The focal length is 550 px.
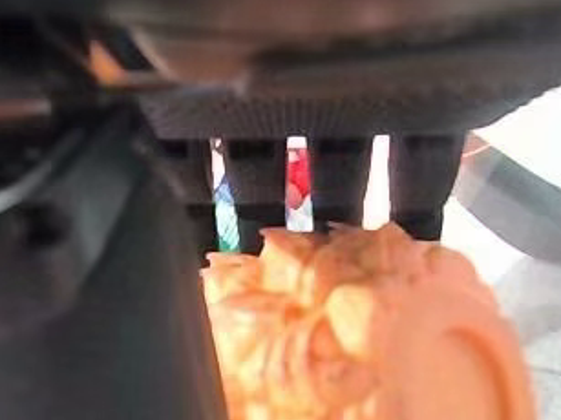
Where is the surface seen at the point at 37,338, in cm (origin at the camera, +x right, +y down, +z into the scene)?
(-2.1, 1.1, 4.8)

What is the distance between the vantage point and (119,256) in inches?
2.05

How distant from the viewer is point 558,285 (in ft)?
2.183

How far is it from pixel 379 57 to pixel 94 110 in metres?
0.028

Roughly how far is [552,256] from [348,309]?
672 millimetres

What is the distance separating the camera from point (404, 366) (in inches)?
3.47

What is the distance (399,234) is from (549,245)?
2.120 ft

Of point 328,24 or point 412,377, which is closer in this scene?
point 328,24

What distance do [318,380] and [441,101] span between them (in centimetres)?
4.8

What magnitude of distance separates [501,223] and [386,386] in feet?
2.168

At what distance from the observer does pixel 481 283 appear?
108 mm

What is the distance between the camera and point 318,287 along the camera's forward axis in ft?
0.326

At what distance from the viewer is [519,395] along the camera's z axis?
0.100 metres

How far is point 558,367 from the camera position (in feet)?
1.951

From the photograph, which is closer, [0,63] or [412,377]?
[0,63]

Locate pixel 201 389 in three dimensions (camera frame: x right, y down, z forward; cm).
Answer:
(-0.9, 2.1, 6.2)

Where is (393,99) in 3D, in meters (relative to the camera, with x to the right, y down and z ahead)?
(0.014, -0.013, 0.069)

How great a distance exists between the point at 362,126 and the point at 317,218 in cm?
5.4

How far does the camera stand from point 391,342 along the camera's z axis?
8.8cm

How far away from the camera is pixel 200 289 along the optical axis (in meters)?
0.063

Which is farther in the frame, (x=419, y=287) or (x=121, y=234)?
(x=419, y=287)
